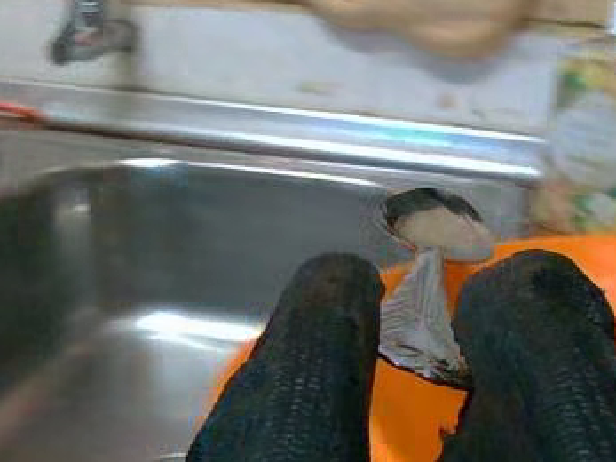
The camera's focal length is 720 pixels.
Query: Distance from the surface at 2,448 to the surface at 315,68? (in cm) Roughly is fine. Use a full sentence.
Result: The estimated distance from the surface at 2,448 to the surface at 315,68 is 37 cm.
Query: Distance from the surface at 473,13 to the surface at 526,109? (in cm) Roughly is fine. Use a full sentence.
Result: The estimated distance from the surface at 473,13 to the surface at 526,109 is 9 cm.
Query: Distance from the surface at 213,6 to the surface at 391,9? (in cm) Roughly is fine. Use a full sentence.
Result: The estimated distance from the surface at 213,6 to the surface at 391,9 is 16 cm.
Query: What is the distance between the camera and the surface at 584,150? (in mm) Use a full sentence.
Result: From the viewpoint of this photo, the surface at 584,150 is 429 mm away.
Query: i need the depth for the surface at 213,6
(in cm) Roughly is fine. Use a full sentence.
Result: The surface at 213,6 lies at roughly 62 cm from the camera.
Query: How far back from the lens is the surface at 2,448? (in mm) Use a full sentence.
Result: Measured from the camera, the surface at 2,448 is 502 mm away.
